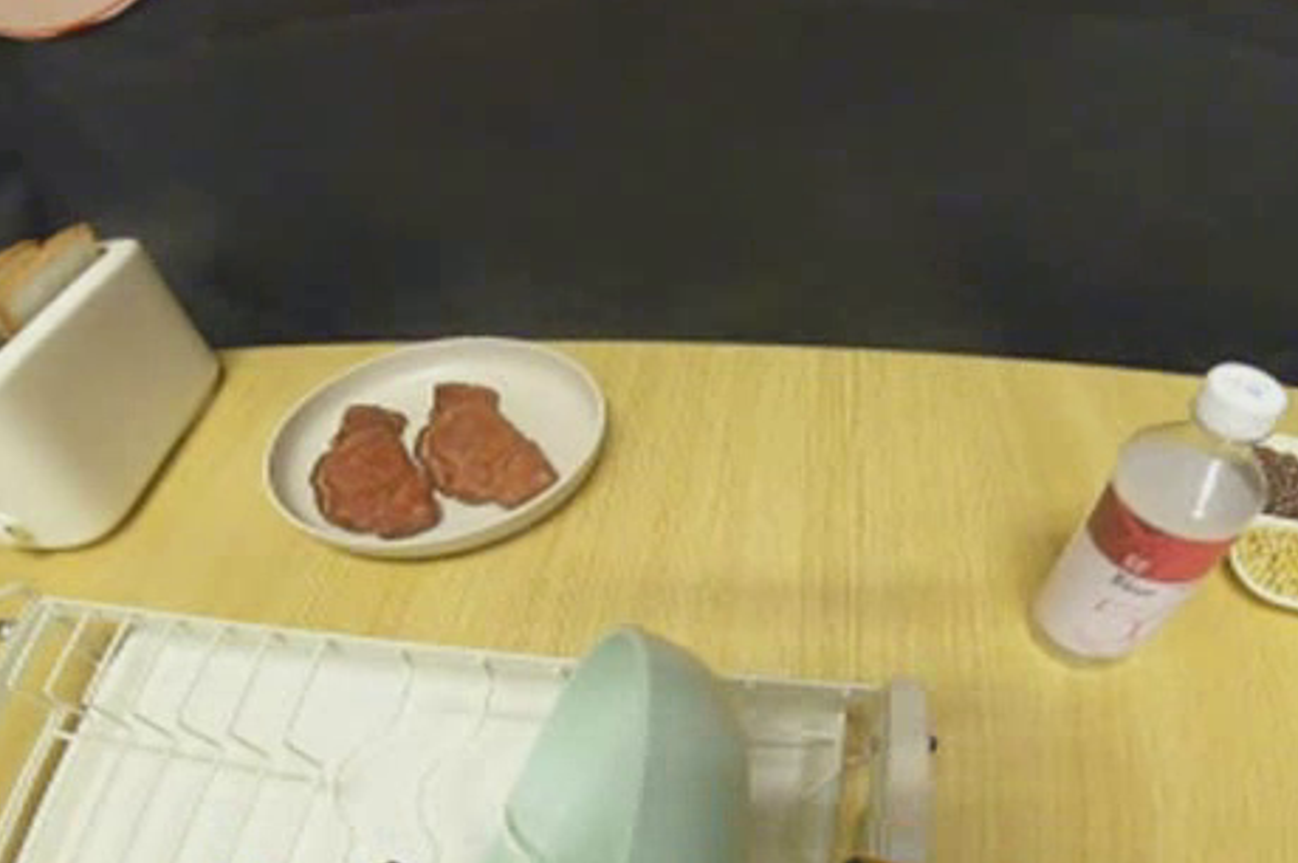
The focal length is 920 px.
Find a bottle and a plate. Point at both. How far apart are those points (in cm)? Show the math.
Bottle: at (1183, 494), depth ≈ 28.9 cm
Plate: at (543, 387), depth ≈ 53.7 cm
Offset in the image plane ≈ 26.4 cm
Depth offset = 53.7 − 28.9 = 24.8 cm
Straight-line distance = √(offset in the image plane² + depth offset²) = √(26.4² + 24.8²) = 36.2 cm
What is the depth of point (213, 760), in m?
0.400
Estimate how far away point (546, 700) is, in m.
0.398
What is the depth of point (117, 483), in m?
0.509
